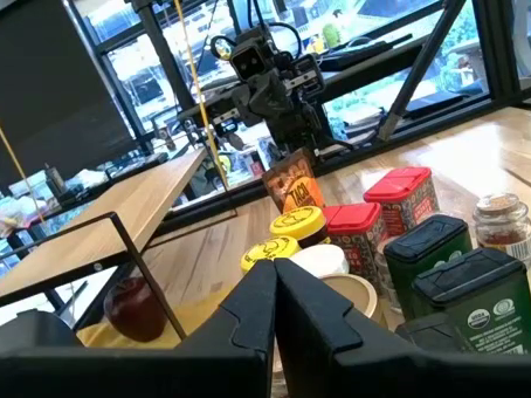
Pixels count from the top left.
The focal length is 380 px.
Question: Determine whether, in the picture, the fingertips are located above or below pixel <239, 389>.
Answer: In the picture, the fingertips are above pixel <239, 389>.

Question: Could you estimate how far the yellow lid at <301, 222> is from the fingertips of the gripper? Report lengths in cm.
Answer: The distance from the fingertips to the yellow lid at <301, 222> is 23.2 centimetres.

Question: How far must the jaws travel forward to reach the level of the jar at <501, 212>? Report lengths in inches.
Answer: The approach-axis offset between the TCP and the jar at <501, 212> is 7.6 inches.

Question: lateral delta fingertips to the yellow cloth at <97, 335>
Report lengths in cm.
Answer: The TCP must translate sideways to align with the yellow cloth at <97, 335>, by 18.2 centimetres to the left.

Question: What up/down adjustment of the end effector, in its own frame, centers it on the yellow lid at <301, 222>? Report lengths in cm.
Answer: The gripper's vertical error to the yellow lid at <301, 222>, expressed in its own frame, is 6.6 centimetres down.

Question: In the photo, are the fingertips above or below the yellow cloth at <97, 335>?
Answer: The fingertips appear above the yellow cloth at <97, 335> in the photo.

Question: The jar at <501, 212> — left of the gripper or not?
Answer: no

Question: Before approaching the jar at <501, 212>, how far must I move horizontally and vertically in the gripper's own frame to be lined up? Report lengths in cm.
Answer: Aligning the claw with the jar at <501, 212> in the end effector's frame takes 20.9 centimetres to the right and 4.7 centimetres down.

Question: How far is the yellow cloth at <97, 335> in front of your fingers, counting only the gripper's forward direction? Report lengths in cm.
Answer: The remaining forward travel before the fingers are even with the yellow cloth at <97, 335> is 29.8 centimetres.

